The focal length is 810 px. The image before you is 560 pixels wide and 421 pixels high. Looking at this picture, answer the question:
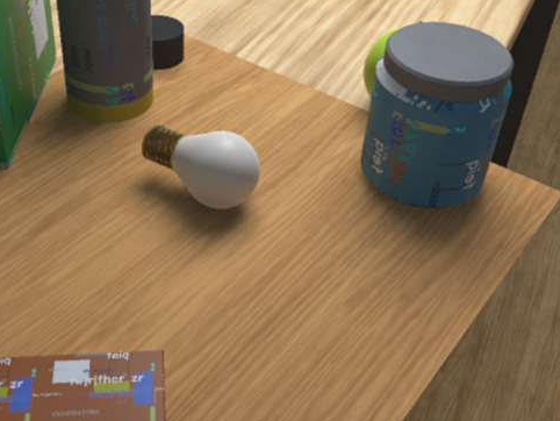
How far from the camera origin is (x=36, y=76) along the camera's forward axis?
2.031 ft

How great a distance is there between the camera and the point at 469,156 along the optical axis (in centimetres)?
53.3

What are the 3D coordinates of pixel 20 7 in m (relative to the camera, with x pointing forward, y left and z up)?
(0.565, 0.183, 0.143)

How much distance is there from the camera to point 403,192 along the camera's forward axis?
1.816 ft

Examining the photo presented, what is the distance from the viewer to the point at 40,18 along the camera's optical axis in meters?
0.619

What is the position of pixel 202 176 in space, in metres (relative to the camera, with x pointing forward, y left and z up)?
(0.514, 0.049, 0.022)

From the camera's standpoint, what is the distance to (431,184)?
21.39 inches

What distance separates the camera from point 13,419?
37.6cm

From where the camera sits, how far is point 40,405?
0.383 m

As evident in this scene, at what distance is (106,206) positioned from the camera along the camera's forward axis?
539mm

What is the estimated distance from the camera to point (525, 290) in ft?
5.035

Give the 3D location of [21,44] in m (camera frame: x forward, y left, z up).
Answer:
(0.573, 0.185, 0.118)
